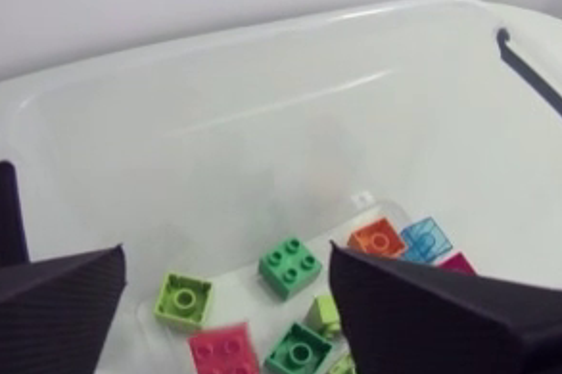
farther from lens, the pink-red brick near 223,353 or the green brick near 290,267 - The green brick.
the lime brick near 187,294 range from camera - 26.7 centimeters.
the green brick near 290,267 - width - 3.6 centimeters.
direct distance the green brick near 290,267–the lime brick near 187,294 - 7.1 centimeters.
